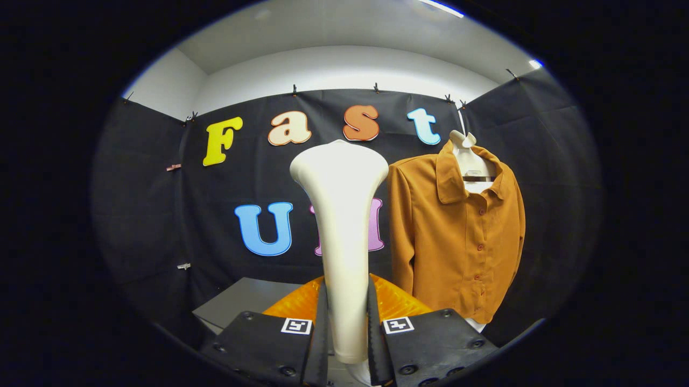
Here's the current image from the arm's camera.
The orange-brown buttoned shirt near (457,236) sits 12 in from the camera.
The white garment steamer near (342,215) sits 5 in from the camera.
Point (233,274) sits 35 in from the camera.
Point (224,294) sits 16 in from the camera.
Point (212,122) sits 32 in from the camera.
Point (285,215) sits 35 in from the camera.
